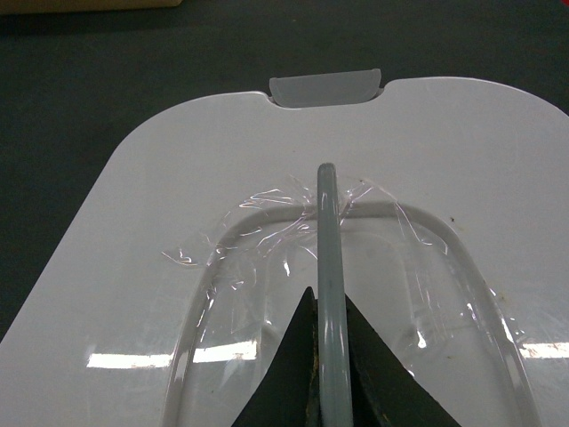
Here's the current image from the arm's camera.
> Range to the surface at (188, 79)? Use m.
0.578 metres
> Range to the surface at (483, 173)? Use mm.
152 millimetres
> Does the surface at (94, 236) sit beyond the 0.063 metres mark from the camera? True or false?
True
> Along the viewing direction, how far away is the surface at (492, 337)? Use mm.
106 millimetres
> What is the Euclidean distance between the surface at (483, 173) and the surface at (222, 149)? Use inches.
4.7 inches
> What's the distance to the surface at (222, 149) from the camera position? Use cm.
17.9 centimetres
